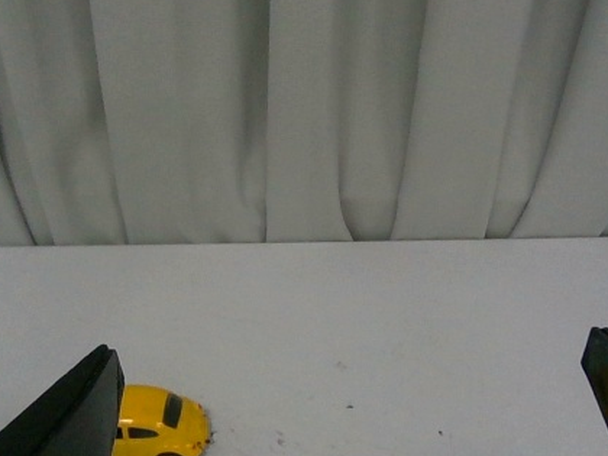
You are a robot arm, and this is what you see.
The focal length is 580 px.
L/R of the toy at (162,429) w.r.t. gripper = left
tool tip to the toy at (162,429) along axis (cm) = 15.6
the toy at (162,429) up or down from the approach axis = down
